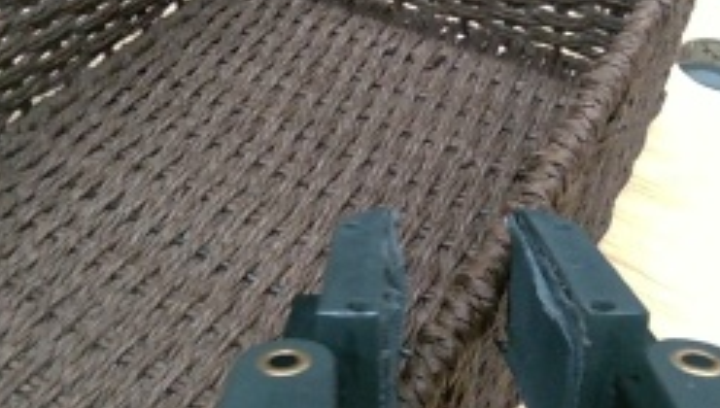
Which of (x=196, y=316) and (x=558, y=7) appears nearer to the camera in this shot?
(x=196, y=316)

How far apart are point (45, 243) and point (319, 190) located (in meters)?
0.108

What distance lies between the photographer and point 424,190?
261 millimetres

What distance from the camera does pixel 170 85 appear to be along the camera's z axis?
307mm

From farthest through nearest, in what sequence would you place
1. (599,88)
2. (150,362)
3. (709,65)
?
1. (709,65)
2. (150,362)
3. (599,88)

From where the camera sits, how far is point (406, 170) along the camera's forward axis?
0.268 metres

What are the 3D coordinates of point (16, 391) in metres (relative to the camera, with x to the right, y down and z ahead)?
(-0.113, 0.062, 0.213)

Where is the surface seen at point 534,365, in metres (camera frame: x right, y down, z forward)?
(0.024, 0.022, 0.086)

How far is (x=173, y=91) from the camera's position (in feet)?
1.002

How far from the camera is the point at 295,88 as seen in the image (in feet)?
0.997

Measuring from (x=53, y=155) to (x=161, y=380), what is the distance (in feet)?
0.404

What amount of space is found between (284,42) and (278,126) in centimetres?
6.0

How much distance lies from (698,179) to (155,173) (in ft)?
0.785

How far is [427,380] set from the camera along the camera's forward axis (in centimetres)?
8.8

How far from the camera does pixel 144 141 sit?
285mm

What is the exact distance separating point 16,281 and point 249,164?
0.098 metres

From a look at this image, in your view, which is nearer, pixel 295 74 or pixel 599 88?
pixel 599 88

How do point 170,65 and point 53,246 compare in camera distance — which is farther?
point 170,65

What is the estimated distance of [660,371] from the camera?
6.5 cm

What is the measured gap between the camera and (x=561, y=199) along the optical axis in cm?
12.6

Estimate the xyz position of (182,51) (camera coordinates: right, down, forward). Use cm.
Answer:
(-8.8, -7.6, 32.3)

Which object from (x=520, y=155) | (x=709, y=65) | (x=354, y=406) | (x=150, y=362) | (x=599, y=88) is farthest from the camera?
(x=709, y=65)
